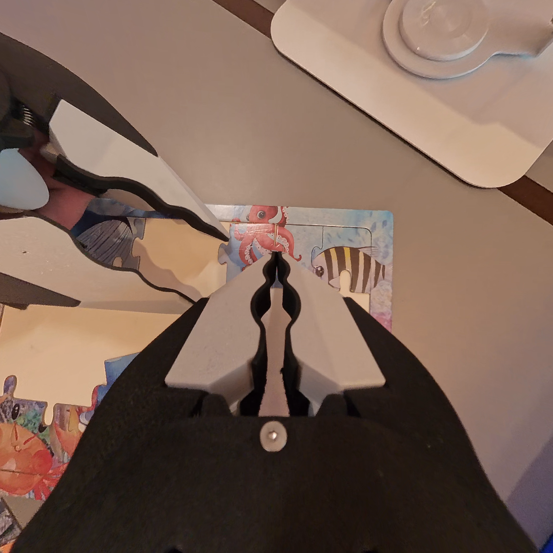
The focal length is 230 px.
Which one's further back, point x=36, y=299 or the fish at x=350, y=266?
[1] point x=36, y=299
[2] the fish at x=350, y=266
[2] the fish at x=350, y=266
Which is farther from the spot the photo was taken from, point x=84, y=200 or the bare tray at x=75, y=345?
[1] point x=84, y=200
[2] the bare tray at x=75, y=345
[2] the bare tray at x=75, y=345
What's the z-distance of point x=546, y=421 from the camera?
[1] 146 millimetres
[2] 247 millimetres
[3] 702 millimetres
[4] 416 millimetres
[1] 146 millimetres
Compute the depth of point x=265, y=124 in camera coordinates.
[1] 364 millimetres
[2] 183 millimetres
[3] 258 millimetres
[2] 183 millimetres
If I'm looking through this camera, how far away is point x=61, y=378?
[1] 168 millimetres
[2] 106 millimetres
[1] 168 millimetres
